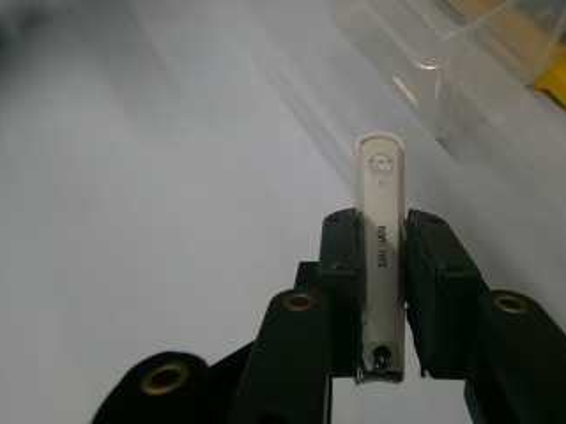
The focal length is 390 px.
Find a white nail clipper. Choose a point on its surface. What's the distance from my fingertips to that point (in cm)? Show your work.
Where the fingertips would meet: pixel (372, 241), depth: about 11.2 cm
White nail clipper: pixel (381, 161), depth: about 9.3 cm
Ahead = object depth - fingertip depth = 9.3 - 11.2 = -1.9 cm
Right of the fingertips: about 0.1 cm
Down from the fingertips: about -2.1 cm
Total distance = sqrt(ahead^2 + right^2 + down^2) = sqrt((-1.9)^2 + 0.1^2 + (-2.1)^2) = 2.8 cm
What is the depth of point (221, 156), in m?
0.246
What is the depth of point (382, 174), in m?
0.092
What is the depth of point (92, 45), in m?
0.293
